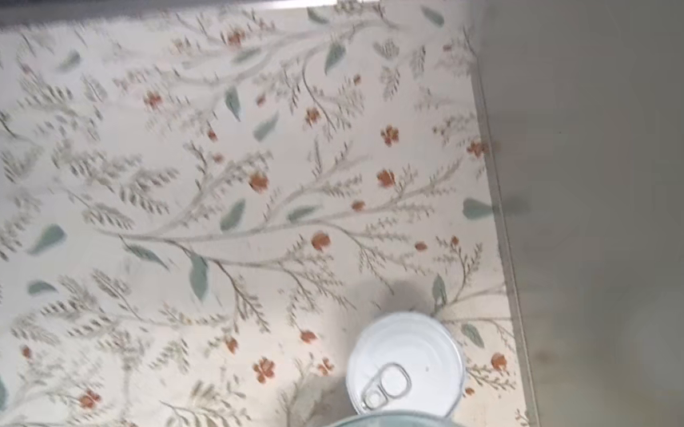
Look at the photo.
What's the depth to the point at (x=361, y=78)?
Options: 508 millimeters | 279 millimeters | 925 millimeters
508 millimeters
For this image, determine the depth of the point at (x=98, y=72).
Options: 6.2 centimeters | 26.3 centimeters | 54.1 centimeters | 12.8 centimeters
54.1 centimeters
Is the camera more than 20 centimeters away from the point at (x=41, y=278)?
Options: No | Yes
Yes
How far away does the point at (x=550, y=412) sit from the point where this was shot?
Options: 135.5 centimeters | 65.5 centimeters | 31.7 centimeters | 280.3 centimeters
31.7 centimeters
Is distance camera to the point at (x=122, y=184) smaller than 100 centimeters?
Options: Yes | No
Yes
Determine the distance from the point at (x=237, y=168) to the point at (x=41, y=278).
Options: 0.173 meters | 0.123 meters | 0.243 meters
0.173 meters
